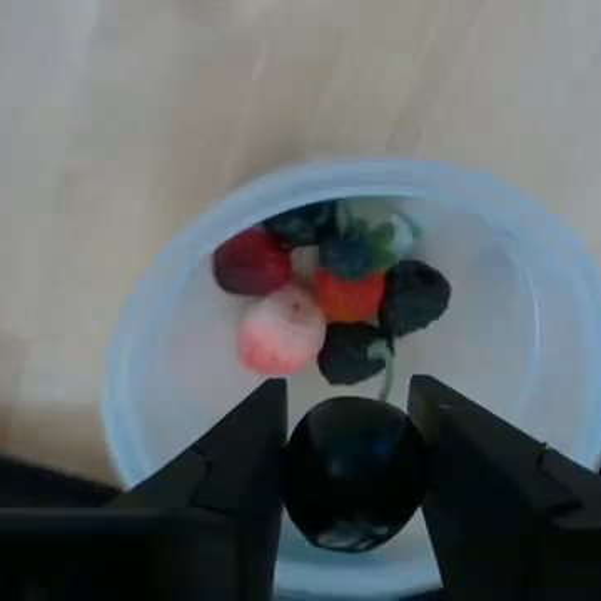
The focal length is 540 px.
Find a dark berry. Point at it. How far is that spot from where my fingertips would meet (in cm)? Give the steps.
Where the fingertips would meet: pixel (333, 400), depth ≈ 11.0 cm
Dark berry: pixel (349, 473), depth ≈ 8.3 cm
Forward = object depth − fingertip depth = 8.3 − 11.0 = -2.7 cm
Right of the fingertips ≈ 0.0 cm
Down from the fingertips ≈ 0.7 cm
Straight-line distance = √(forward² + right² + down²) = √((-2.7)² + 0.0² + 0.7²) = 2.8 cm
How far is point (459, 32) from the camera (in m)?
0.16
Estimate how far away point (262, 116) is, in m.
0.17
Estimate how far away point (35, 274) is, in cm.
18.7
